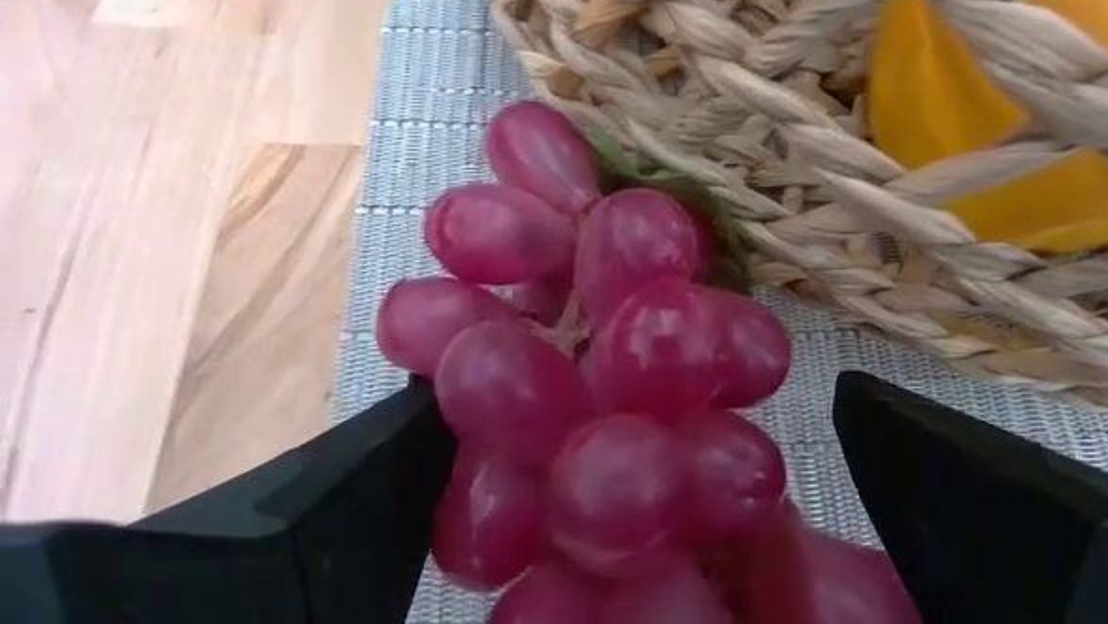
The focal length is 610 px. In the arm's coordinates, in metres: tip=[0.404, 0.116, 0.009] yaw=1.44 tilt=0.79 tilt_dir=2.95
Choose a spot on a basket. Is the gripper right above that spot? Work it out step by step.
Basket: pixel (722, 36)
Going straight down, the gripper lands at: (657, 391)
Gap right in the image ≈ 0.006 m
Gap up in the image ≈ 0.044 m
Image right, in the arm's axes = (cos(yaw), sin(yaw)) = (cos(1.44), sin(1.44)) = (0.130, 0.991)
Image up, in the arm's axes = (-sin(yaw), cos(yaw)) = (-0.991, 0.130)
Move = gap right × image right + gap up × image up = 0.006 × (0.130, 0.991) + 0.044 × (-0.991, 0.130) = (-0.043, 0.012) m
Goal = tip + move = (0.404, 0.116) + (-0.043, 0.012) = (0.361, 0.128) m
Length of the move = √((-0.043)² + 0.012²) = 0.045 m
Lined up (within 0.02 m)? 0.045 ≥ 0.02, so no
